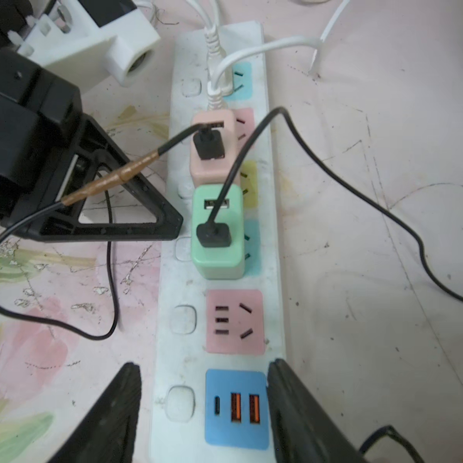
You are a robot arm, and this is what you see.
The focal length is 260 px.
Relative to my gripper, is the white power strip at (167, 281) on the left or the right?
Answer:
Left
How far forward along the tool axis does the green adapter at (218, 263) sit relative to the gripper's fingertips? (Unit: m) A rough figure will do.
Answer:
0.04 m
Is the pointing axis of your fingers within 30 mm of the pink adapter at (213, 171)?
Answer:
Nope
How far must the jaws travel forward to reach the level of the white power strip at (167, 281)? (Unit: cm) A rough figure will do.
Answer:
7 cm
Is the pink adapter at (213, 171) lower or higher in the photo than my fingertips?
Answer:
Higher
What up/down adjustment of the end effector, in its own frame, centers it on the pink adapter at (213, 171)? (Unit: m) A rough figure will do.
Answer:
Up by 0.05 m
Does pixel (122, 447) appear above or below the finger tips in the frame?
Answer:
Below
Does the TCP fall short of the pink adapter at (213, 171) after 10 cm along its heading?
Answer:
Nope
